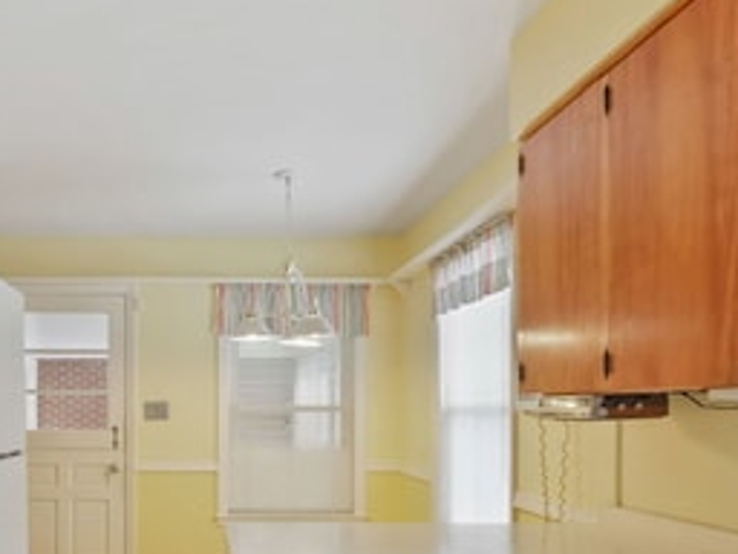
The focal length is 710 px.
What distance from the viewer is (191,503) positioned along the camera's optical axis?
438 cm

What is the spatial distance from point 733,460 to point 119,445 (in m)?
3.56

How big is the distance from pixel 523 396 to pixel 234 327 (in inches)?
104

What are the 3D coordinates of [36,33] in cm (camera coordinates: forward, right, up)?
(220, -106, 75)

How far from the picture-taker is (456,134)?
329cm

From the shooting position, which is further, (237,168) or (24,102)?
(237,168)

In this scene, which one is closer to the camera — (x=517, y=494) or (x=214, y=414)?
(x=517, y=494)

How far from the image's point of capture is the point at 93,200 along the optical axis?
3.84 metres

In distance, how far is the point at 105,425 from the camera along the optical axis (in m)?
4.36

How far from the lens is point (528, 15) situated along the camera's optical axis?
2.41 meters

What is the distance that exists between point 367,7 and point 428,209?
220 centimetres

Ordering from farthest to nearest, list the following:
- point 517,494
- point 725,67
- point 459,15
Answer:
point 517,494
point 459,15
point 725,67

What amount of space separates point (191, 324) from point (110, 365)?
60 cm

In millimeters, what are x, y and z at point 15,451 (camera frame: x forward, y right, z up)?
(2080, -1160, -566)

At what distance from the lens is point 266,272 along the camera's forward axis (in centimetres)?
480

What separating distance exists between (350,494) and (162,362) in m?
1.56

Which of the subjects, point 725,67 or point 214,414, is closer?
point 725,67

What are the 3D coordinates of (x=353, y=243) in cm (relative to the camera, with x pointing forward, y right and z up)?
(499, -17, 18)

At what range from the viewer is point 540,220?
223cm

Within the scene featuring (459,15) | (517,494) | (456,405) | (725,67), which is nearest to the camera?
(725,67)

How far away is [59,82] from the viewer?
8.24 ft

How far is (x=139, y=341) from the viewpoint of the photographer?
14.7ft

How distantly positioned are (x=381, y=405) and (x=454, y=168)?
1.80 meters
